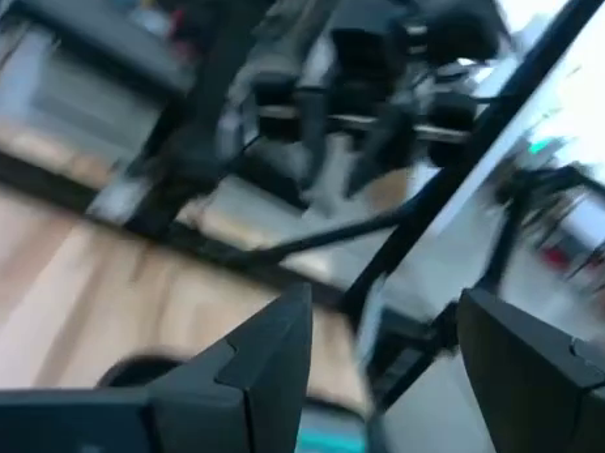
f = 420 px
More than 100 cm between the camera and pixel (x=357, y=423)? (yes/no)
no

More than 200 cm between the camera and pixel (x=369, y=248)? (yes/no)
no

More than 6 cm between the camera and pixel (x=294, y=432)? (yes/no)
yes

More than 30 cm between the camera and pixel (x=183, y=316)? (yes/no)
yes

